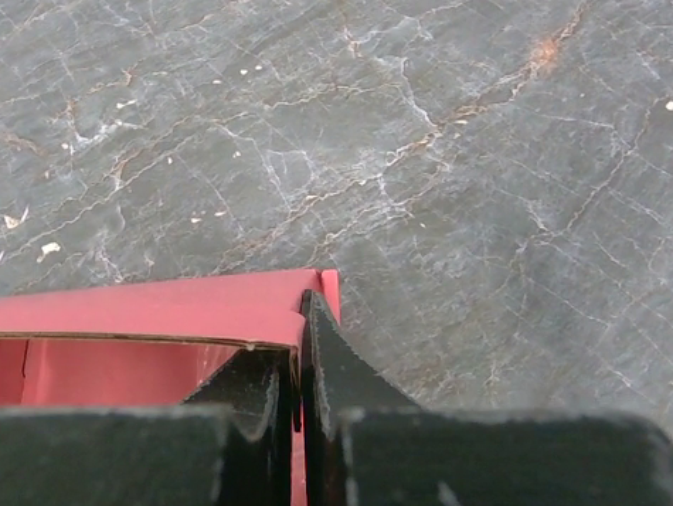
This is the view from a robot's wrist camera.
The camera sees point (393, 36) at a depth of 256 millimetres.
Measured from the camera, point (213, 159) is 239 millimetres away.
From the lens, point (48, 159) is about 246 millimetres away.
